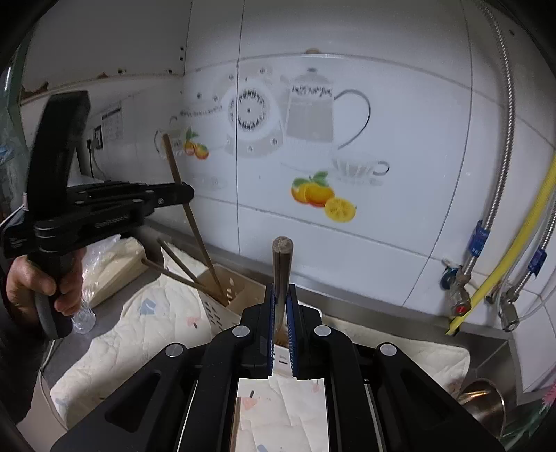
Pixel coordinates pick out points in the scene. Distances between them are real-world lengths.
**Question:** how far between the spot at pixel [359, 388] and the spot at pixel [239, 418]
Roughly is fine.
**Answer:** The segment joining the spot at pixel [359, 388] and the spot at pixel [239, 418] has a length of 327 mm.

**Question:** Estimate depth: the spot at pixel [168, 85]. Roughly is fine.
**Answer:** The distance between the lens and the spot at pixel [168, 85] is 307 mm.

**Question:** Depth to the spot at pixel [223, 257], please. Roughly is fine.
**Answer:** The picture puts the spot at pixel [223, 257] at a depth of 422 mm.

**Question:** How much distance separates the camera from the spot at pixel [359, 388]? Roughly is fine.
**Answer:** The depth of the spot at pixel [359, 388] is 47 mm.

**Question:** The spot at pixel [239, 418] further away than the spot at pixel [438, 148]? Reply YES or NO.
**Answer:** YES

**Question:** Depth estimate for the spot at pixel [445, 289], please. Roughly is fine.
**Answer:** The estimated depth of the spot at pixel [445, 289] from the camera is 261 mm.

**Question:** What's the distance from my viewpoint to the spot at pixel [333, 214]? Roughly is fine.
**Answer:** Along the camera's viewing axis, the spot at pixel [333, 214] is 306 mm out.

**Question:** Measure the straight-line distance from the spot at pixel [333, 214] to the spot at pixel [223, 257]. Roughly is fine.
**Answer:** Measured point to point, the spot at pixel [333, 214] and the spot at pixel [223, 257] are 234 mm apart.

